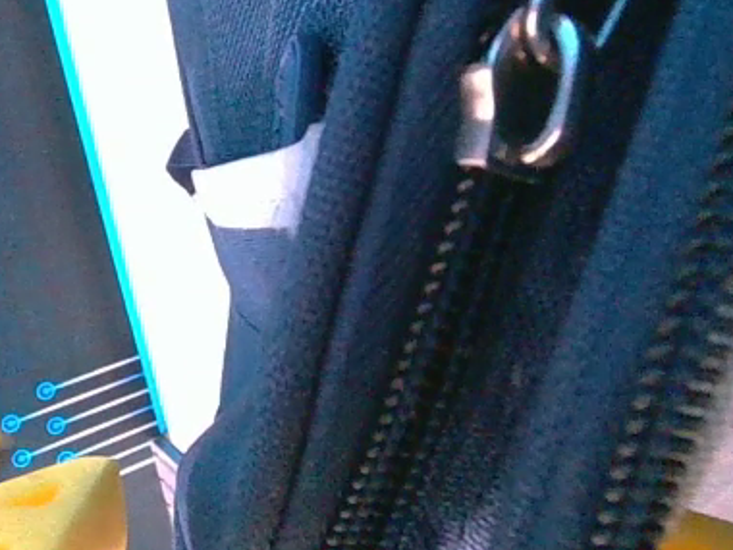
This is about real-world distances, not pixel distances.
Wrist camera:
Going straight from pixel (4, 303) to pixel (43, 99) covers 20 cm.
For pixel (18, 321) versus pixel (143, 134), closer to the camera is pixel (143, 134).
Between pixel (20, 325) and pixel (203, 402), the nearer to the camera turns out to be pixel (203, 402).
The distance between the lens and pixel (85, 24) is 56 cm.
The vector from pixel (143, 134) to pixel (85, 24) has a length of 12 cm.
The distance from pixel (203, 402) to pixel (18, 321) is 23 cm.
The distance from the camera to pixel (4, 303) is 69 cm.
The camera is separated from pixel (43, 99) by 68 cm.
